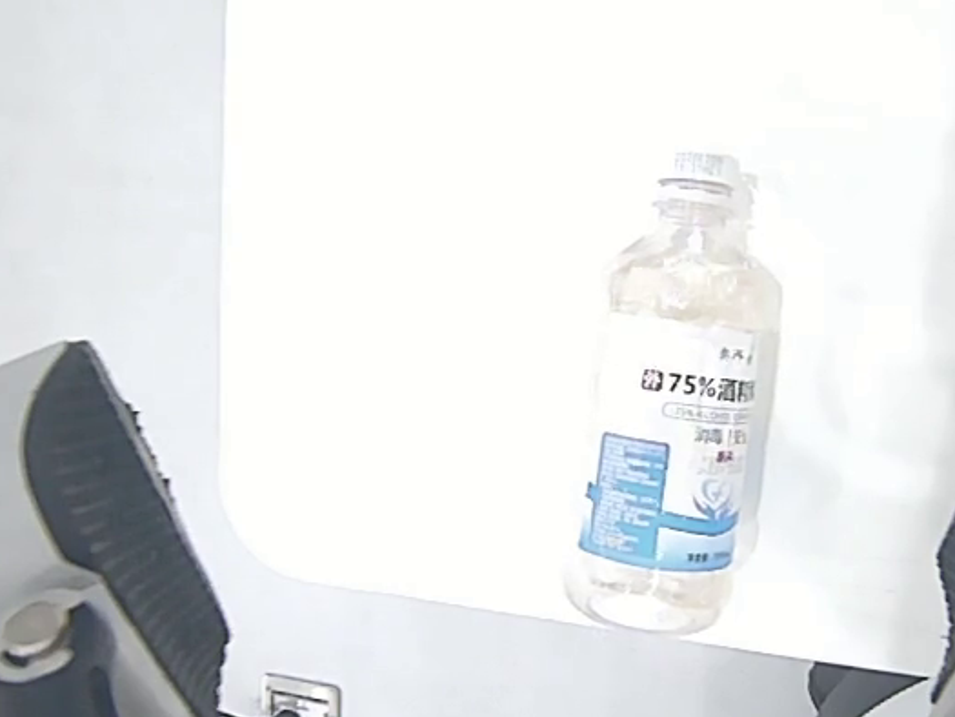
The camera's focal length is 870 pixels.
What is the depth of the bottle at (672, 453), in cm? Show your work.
Real size ≈ 17.7 cm
Endpoints: (649, 628), (714, 154)
Size in the image = √((714 − 649)² + (628 − 154)²) = 478 px
Depth = focal length × real size / size in the image = 870 × 17.7 / 478 = 32.2 cm
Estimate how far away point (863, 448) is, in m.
0.354
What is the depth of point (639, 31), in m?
0.364
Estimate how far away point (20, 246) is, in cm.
119.5
